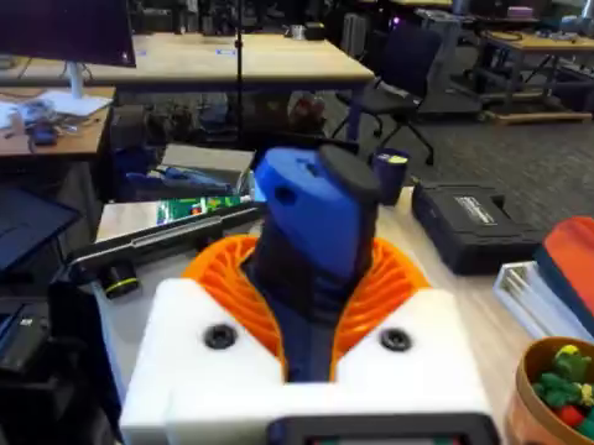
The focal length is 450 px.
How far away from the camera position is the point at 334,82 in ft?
5.697

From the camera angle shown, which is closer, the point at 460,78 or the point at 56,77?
the point at 56,77

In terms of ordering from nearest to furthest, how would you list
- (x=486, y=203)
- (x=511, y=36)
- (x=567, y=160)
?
(x=486, y=203) → (x=567, y=160) → (x=511, y=36)

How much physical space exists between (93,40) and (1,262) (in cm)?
73.1

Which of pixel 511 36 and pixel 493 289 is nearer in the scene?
pixel 493 289

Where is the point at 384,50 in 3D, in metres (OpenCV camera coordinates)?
(0.523, -1.037, 2.697)

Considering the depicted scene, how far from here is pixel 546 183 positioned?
2.876 metres

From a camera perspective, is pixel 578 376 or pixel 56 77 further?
pixel 56 77

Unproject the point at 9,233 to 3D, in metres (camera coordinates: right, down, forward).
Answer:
(-0.468, 0.017, 0.738)

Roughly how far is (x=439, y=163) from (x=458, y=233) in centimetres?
233.0

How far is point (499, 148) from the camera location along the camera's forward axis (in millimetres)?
3322

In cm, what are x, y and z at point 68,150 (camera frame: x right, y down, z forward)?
(-51.4, -16.3, 102.0)

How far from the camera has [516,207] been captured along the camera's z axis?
8.389 feet

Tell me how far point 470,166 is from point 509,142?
2.186 ft

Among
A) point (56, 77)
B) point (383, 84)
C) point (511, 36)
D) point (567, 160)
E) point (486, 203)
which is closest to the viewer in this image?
point (486, 203)

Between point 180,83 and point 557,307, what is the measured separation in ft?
4.376

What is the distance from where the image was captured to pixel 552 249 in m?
0.675

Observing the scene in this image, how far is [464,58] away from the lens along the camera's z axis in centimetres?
445.6

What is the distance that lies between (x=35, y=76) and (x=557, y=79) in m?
4.299

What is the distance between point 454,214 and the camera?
862 mm

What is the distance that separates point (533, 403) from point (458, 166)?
273.9cm

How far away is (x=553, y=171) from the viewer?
3.045 m

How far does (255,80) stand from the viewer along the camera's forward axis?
5.424 feet
